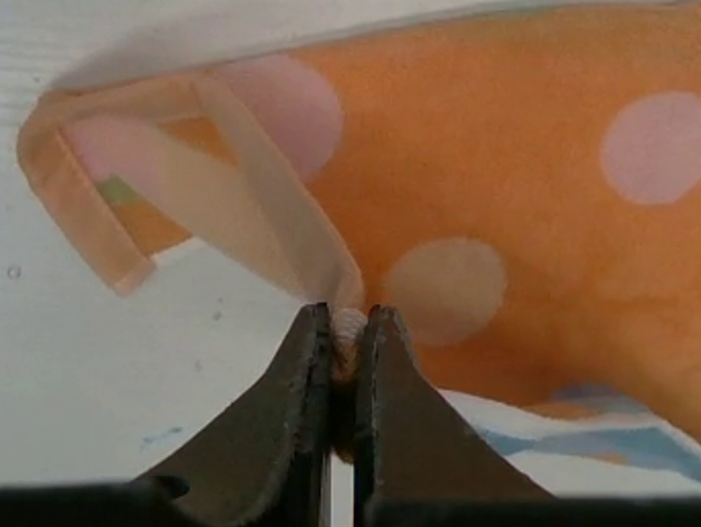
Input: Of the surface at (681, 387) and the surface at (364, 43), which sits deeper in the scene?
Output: The surface at (681, 387).
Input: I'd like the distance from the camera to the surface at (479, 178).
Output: About 0.26 meters.
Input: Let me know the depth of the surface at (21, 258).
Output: About 0.26 meters.
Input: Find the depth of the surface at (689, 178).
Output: About 0.28 meters.
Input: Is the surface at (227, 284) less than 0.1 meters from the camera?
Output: No.
